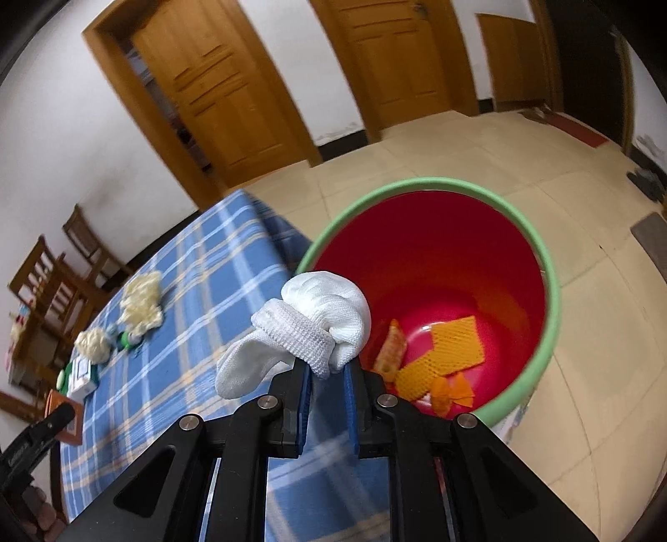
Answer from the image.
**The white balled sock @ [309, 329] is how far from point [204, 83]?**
Roughly 207 centimeters.

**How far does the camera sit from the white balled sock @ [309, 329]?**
Roughly 11 centimeters.

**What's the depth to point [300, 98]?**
Roughly 128 centimeters.

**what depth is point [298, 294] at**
Roughly 12 centimeters.

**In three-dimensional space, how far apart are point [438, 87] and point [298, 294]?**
Roughly 225 centimeters.

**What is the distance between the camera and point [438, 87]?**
Roughly 145 centimeters.

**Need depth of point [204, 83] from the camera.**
Roughly 127 centimeters.

